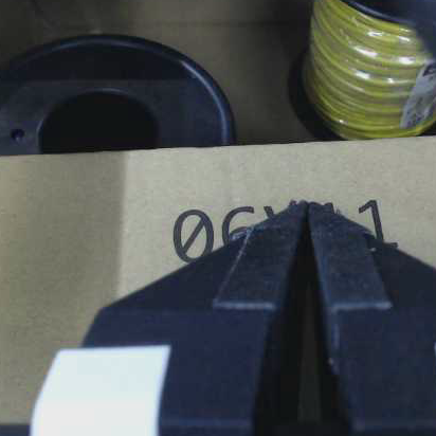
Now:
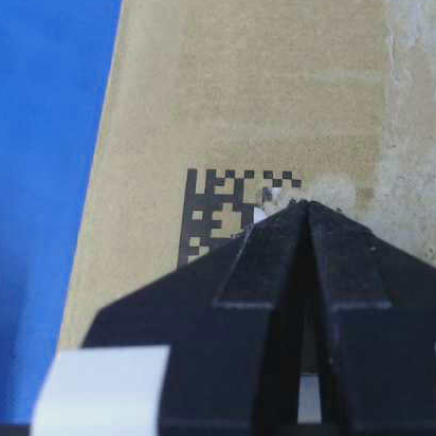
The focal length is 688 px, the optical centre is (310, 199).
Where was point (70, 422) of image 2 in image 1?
on the gripper
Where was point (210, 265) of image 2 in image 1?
on the gripper
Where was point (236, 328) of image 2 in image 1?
on the gripper
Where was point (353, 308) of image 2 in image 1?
on the gripper
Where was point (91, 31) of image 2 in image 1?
out of view
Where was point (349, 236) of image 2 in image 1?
on the gripper
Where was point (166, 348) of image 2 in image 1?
on the gripper
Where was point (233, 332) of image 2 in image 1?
on the gripper
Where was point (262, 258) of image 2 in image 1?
on the gripper
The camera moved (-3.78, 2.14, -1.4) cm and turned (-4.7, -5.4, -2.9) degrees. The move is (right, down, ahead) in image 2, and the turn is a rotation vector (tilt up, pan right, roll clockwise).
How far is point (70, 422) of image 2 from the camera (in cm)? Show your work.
Same point in image 1: it moves with the camera, so can't triangulate
Depth by eye ≈ 7.8 cm
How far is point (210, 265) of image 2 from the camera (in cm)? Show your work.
Same point in image 1: it moves with the camera, so can't triangulate
Depth by eye ≈ 11.6 cm
